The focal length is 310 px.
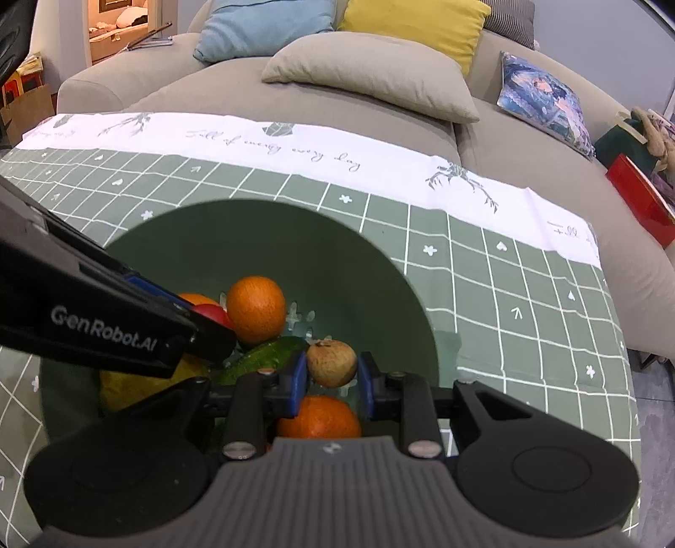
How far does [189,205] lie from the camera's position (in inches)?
6.94

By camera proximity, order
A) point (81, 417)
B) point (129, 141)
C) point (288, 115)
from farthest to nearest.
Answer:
point (288, 115) > point (129, 141) > point (81, 417)

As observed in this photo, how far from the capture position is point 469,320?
0.25 meters

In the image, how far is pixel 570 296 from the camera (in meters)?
0.29

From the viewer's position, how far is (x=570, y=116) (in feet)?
2.05

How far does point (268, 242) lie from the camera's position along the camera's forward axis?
20.0 cm

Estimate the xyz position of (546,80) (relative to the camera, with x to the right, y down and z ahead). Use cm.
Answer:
(65.2, -62.3, 64.6)

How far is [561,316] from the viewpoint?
0.27 meters

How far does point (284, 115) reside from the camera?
18.53 inches

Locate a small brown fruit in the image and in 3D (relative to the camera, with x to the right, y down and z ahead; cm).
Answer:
[331,363], at (-0.1, 3.8, 14.8)

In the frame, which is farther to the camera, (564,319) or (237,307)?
(564,319)

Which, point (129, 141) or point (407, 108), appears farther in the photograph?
point (407, 108)

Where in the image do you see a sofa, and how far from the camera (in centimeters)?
(338, 114), 48.9 centimeters

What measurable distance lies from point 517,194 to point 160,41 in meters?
1.06

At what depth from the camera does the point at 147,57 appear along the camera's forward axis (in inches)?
23.59

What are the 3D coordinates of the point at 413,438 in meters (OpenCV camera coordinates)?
(0.018, 0.034, 0.063)

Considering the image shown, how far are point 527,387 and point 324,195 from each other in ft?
0.90

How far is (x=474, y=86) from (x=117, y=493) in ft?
3.86

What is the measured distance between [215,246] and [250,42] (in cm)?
89.0
